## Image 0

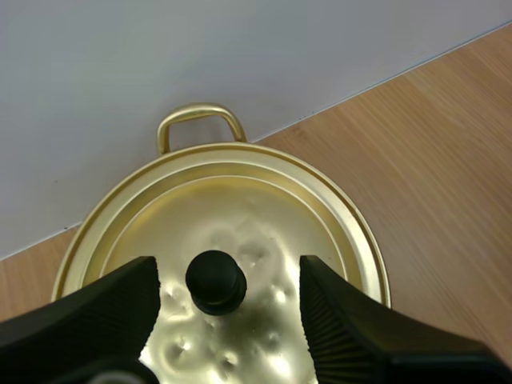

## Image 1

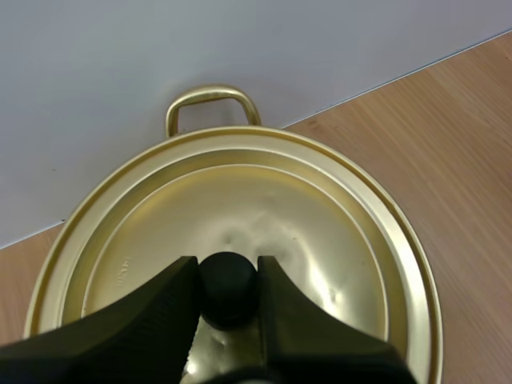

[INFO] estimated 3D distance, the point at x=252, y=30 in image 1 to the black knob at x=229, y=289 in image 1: 13 cm.
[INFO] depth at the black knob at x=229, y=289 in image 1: 12 cm.
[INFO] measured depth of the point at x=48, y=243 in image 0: 25 cm.
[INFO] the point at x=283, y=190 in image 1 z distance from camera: 16 cm.
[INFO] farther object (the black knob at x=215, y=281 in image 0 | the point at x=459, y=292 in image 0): The point at x=459, y=292 in image 0.
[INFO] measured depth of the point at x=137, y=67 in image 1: 15 cm.
